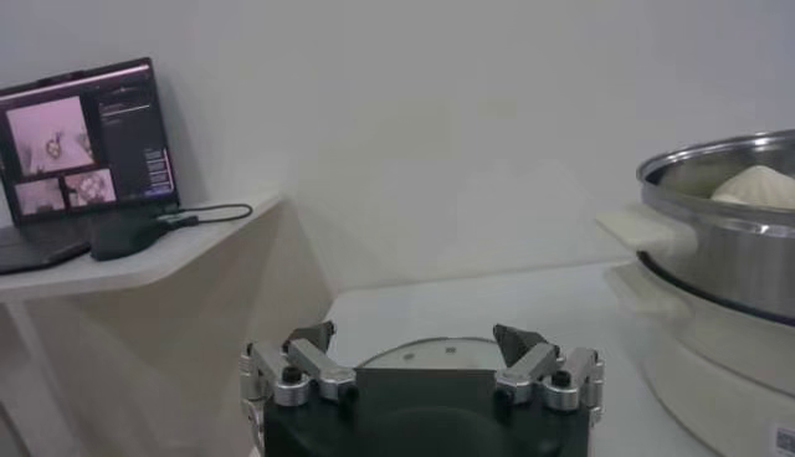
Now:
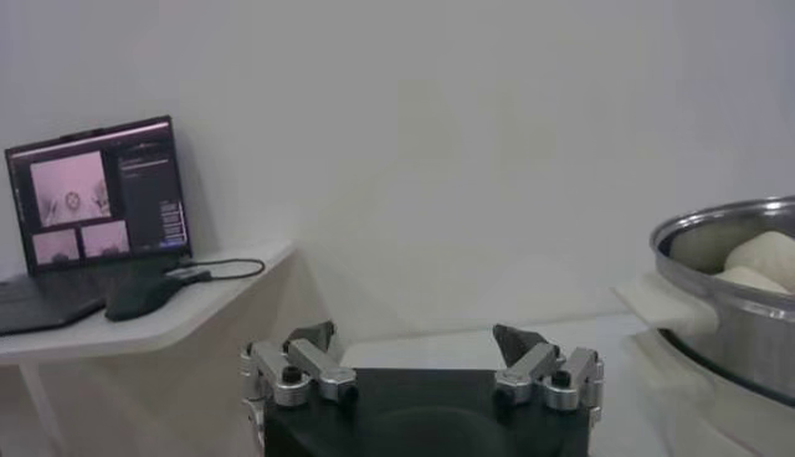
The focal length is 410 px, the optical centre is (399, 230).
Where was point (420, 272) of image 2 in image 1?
[410, 220]
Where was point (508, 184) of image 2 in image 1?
[499, 129]
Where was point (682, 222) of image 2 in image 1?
[671, 158]
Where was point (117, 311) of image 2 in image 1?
[102, 249]
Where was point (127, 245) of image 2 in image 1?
[113, 194]
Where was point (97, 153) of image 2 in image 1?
[76, 98]
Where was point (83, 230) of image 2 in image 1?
[67, 179]
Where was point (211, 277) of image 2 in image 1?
[198, 221]
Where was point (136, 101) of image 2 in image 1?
[113, 42]
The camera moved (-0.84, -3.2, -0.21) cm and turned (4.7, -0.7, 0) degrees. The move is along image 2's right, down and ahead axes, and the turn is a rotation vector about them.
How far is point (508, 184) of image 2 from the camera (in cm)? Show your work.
In image 1: (499, 129)
Lens distortion: small
With the camera's turn undone = (499, 129) rotated by (-4.7, 0.7, 0) degrees = (503, 164)
Shift in y = 164 - 184 = -20 px
Pixels from centre = 164 - 230 = -66 px
Depth = (focal length × move down - pixels from centre × move ahead) / shift = (410 × (-3.2) - (-66) × (-0.21)) / (-20) = (-1312 - 13.86) / (-20) = -1325.86 / (-20) = 66.3 cm
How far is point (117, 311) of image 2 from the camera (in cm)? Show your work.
In image 1: (102, 249)
Lens distortion: small
With the camera's turn undone = (102, 249) rotated by (-4.7, 0.7, 0) degrees = (107, 283)
Shift in y = 283 - 311 = -28 px
Pixels from centre = 283 - 230 = 53 px
Depth = (focal length × move down - pixels from centre × move ahead) / shift = (410 × (-3.2) - 53 × (-0.21)) / (-28) = (-1312 - (-11.13)) / (-28) = -1300.87 / (-28) = 46.5 cm
